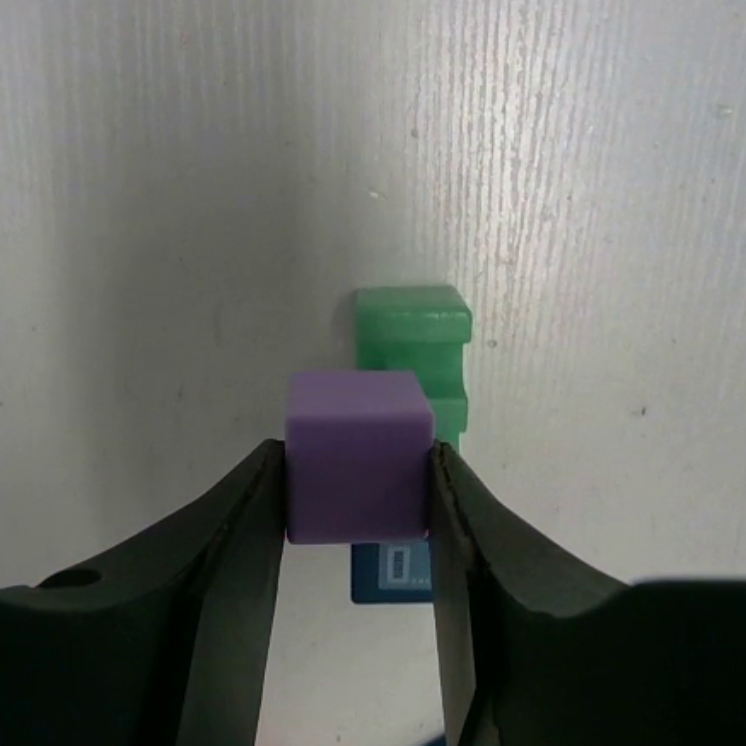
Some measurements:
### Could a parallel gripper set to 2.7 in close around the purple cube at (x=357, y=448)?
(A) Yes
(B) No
A

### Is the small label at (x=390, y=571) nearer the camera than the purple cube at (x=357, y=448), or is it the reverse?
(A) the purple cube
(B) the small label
A

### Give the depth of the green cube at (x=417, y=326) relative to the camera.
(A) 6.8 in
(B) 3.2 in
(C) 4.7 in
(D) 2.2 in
A

